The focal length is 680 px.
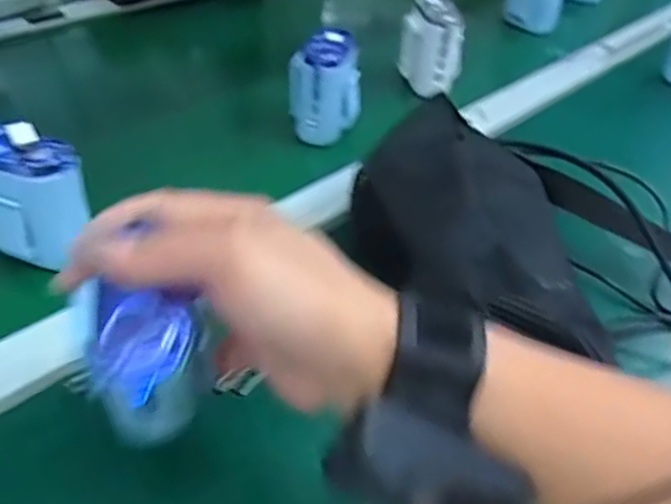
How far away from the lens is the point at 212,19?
2.997ft

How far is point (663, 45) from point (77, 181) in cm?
64.2

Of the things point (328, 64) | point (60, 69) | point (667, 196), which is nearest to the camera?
point (328, 64)

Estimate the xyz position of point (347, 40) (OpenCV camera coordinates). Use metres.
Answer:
(0.010, -0.184, 0.592)

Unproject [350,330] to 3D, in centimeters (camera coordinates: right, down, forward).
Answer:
(0.5, 2.9, 24.8)

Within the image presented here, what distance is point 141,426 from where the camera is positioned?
292mm

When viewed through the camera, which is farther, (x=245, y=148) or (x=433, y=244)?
(x=245, y=148)

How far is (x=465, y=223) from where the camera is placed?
0.40 metres

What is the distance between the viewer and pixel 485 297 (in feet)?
1.21

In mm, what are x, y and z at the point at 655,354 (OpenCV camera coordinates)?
(214, 69, 454)

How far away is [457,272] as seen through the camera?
378 millimetres

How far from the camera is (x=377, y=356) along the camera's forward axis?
9.80 inches

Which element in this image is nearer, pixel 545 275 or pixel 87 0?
pixel 545 275

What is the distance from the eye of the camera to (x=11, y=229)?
1.385ft

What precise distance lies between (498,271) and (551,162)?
0.17 metres

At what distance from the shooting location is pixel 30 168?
41.0 centimetres

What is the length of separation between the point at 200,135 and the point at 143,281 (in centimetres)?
72.1

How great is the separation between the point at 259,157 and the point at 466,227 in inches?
25.87

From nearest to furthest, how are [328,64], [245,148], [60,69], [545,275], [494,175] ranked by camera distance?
[545,275] → [494,175] → [328,64] → [60,69] → [245,148]

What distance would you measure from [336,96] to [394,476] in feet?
1.39

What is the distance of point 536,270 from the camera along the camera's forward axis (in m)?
0.39

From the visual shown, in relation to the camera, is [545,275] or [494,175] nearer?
[545,275]
